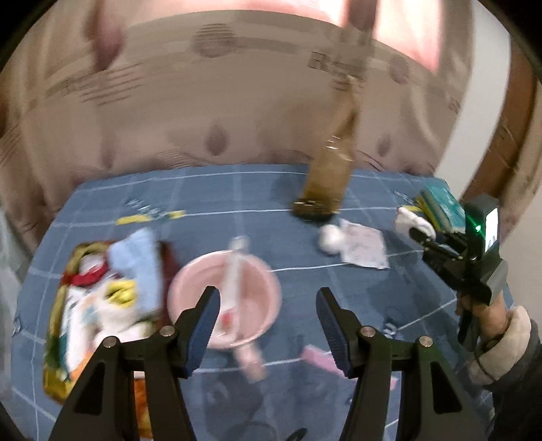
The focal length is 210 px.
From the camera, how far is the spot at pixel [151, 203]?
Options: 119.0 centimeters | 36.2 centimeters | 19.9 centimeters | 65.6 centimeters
36.2 centimeters
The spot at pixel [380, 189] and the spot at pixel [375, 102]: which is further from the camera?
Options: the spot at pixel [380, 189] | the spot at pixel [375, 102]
the spot at pixel [380, 189]
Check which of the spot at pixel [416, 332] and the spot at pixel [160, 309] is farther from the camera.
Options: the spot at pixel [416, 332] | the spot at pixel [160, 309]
the spot at pixel [416, 332]
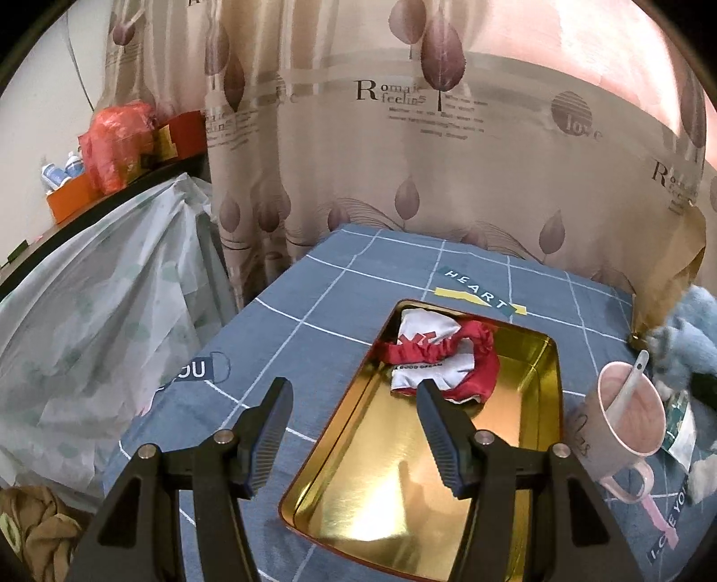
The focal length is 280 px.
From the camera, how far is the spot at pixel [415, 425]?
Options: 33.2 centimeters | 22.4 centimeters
22.4 centimeters
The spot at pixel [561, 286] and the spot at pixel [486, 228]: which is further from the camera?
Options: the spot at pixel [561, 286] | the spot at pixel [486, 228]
the spot at pixel [486, 228]
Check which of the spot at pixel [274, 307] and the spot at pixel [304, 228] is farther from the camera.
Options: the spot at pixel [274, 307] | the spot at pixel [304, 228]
the spot at pixel [304, 228]
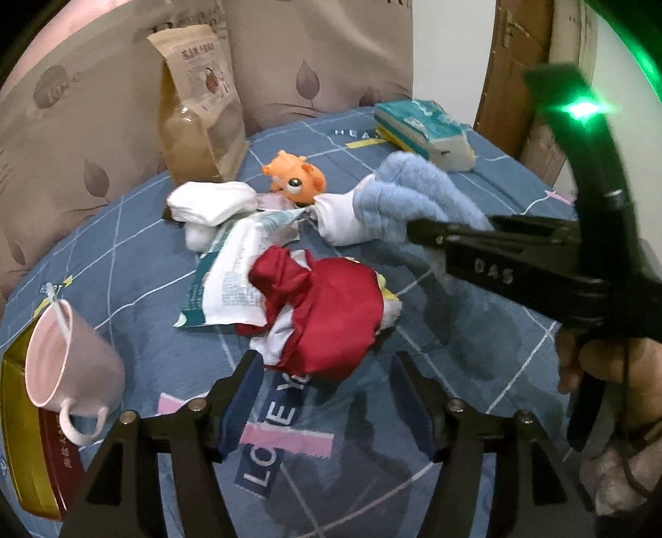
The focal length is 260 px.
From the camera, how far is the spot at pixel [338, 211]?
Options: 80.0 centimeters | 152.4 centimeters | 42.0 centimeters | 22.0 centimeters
22.0 centimeters
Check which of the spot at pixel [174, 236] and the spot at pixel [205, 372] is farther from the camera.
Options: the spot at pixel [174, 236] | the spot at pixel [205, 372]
the spot at pixel [174, 236]
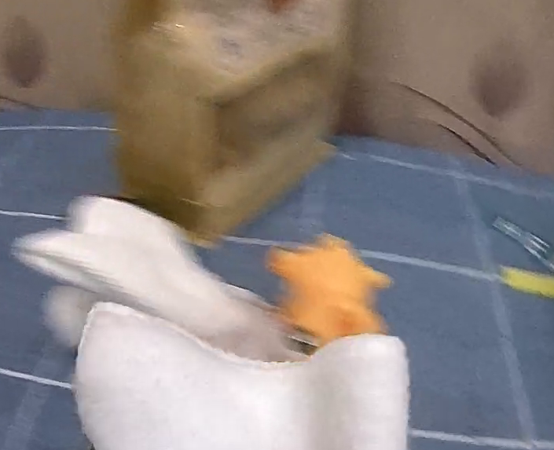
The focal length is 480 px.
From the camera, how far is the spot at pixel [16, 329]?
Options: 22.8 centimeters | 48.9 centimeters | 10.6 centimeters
22.8 centimeters
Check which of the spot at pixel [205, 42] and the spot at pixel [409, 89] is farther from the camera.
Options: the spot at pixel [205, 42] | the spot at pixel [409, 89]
the spot at pixel [409, 89]
